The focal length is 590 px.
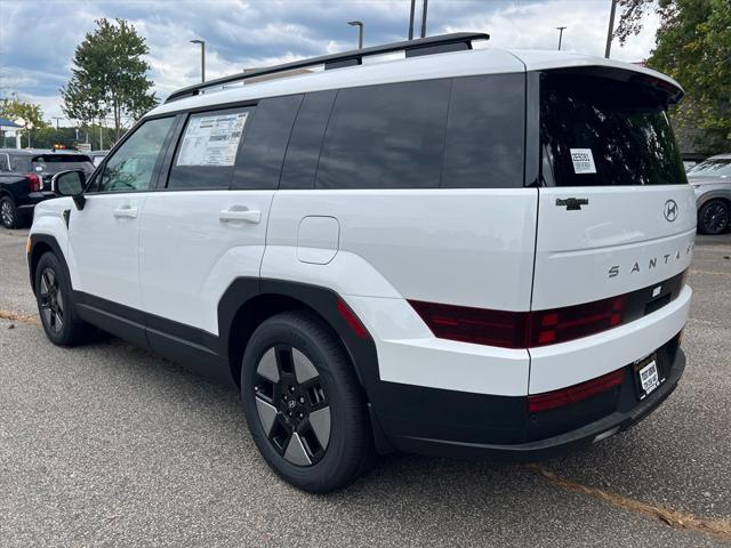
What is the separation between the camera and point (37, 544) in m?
2.32

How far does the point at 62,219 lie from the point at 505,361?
3649 millimetres

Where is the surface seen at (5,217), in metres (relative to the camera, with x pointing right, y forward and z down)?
(-8.12, 13.21, -1.27)

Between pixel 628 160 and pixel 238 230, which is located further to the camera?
pixel 238 230

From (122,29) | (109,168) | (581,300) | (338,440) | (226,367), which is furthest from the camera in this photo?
(122,29)

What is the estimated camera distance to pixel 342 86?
2.57 m

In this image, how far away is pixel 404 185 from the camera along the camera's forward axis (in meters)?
2.21

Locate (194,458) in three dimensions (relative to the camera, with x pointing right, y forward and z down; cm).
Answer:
(-87, 299, 94)

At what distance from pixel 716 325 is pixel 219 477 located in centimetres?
473

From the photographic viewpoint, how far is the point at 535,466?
290 cm

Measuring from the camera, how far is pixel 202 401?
3.71m

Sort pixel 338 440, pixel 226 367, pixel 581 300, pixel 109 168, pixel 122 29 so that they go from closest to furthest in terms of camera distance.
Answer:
pixel 581 300, pixel 338 440, pixel 226 367, pixel 109 168, pixel 122 29

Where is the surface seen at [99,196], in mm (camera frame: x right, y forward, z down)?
(-1771, 3908, -514)

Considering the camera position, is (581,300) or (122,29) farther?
(122,29)

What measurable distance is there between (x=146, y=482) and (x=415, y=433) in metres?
1.38

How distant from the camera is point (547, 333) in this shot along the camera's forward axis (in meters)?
1.98

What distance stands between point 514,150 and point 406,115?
1.65ft

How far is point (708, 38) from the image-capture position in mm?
10570

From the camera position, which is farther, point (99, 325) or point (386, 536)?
point (99, 325)

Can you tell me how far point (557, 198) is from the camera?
6.33ft

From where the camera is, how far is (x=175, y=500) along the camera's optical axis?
8.59ft

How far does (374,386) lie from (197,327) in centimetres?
126

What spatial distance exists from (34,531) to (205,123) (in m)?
2.14
